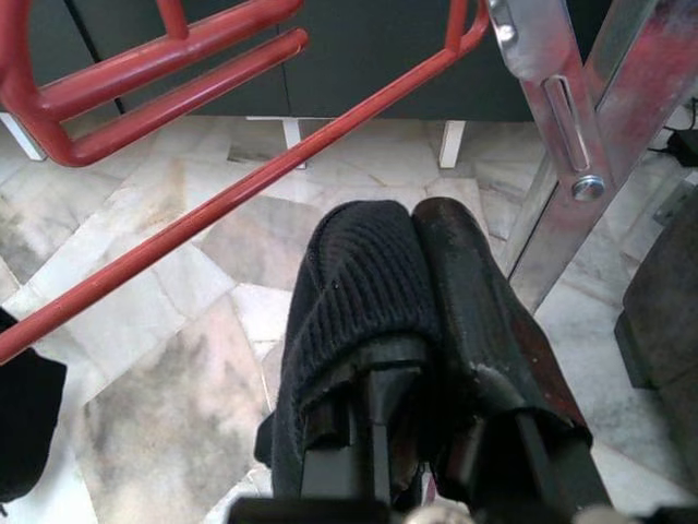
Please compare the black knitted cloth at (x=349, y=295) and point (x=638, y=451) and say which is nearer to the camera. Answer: the black knitted cloth at (x=349, y=295)
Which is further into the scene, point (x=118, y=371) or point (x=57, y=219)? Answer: point (x=57, y=219)
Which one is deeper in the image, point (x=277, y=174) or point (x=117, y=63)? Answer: point (x=277, y=174)
